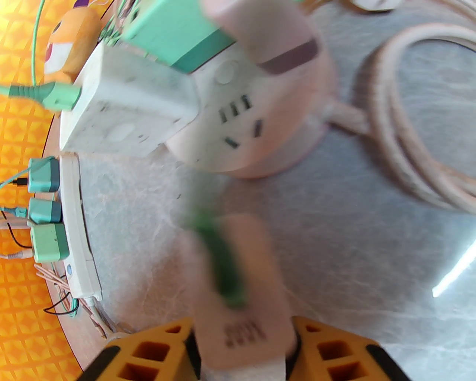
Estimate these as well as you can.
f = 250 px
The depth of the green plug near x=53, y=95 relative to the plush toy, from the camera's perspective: closer.
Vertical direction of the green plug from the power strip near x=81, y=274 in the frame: up
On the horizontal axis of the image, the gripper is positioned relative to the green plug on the right.
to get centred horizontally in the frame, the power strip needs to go right.
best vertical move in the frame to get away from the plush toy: down
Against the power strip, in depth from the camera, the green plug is closer.
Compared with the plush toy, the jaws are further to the right in the image.
